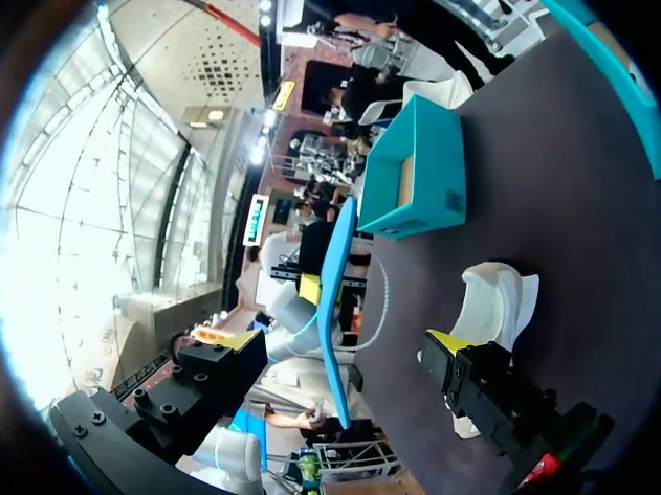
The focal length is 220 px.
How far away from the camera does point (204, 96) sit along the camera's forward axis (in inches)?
166.53

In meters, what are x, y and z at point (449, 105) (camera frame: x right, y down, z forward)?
(0.717, -0.894, 1.006)

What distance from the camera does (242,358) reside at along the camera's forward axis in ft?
0.268

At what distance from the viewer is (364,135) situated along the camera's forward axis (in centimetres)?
422.7

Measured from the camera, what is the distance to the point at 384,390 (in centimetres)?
58.7

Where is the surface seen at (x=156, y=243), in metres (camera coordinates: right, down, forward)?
(-4.474, -0.142, 4.361)

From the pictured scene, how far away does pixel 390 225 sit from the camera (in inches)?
22.11

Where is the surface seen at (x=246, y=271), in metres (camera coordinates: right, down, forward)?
(-2.769, 0.776, 6.885)

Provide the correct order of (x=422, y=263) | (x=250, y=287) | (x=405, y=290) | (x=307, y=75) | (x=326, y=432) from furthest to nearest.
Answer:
(x=250, y=287), (x=307, y=75), (x=326, y=432), (x=405, y=290), (x=422, y=263)

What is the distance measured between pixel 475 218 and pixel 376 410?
68.4 cm

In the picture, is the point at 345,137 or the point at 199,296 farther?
the point at 199,296

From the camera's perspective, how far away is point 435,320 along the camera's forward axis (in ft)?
1.471

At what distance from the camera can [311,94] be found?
4942 millimetres

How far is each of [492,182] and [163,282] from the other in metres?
6.617

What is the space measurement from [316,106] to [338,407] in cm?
644.1

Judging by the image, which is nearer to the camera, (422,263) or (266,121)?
(422,263)

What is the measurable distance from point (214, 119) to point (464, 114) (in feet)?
21.433

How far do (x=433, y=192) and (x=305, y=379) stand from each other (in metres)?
0.992

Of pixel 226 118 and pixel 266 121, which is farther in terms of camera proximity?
pixel 266 121

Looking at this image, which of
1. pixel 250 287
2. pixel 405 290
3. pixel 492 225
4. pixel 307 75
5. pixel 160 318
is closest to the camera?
pixel 492 225

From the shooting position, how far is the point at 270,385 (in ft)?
2.985

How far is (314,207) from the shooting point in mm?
3094

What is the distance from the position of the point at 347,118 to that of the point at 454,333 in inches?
118.66
